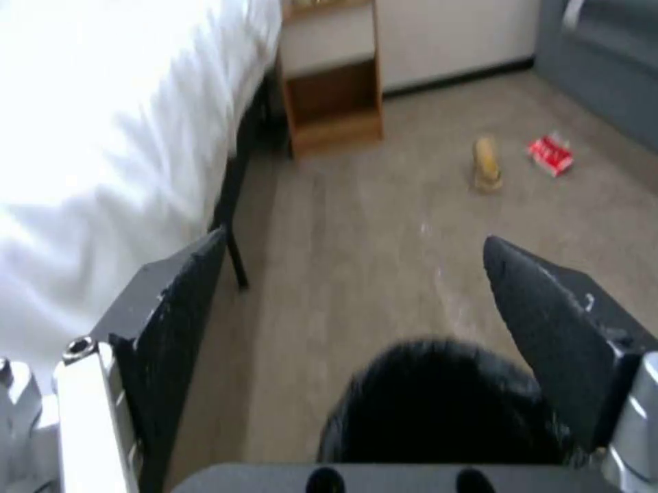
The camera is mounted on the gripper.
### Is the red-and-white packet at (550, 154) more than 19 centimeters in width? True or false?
false

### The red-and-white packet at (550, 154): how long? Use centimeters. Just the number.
14.7

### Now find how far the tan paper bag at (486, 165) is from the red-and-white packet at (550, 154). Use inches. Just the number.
9.8

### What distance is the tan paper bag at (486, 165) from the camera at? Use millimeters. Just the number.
1078

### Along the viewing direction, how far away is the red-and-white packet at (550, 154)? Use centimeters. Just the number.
112.8

